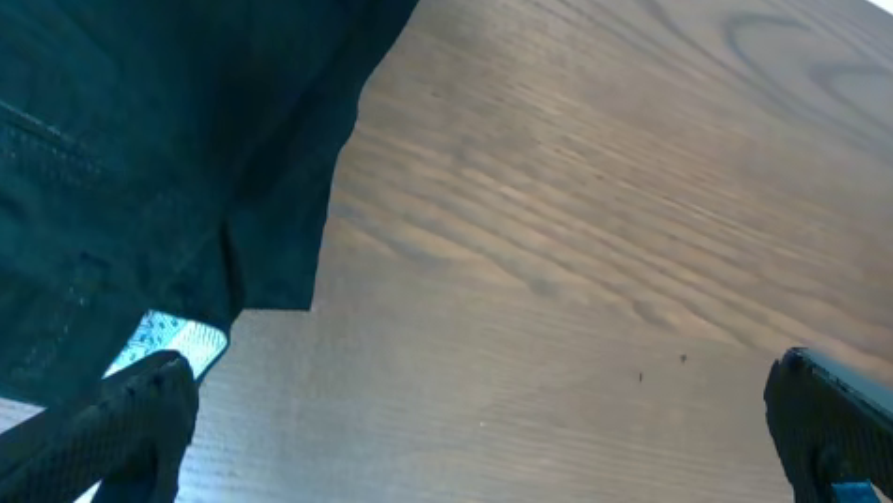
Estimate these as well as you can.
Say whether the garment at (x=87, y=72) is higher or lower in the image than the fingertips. Higher
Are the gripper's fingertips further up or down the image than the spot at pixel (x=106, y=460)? Up
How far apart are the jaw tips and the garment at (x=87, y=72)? Roughly 23.2 cm
